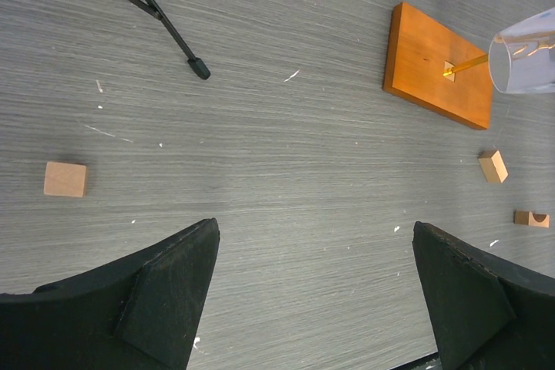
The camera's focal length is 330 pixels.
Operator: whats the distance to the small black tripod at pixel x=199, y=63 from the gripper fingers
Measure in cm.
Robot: 23.5 cm, roughly.
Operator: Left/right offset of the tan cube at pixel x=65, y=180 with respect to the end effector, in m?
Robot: 0.189 m to the left, approximately.
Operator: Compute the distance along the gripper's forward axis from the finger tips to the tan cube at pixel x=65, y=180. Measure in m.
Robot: 0.082 m forward.
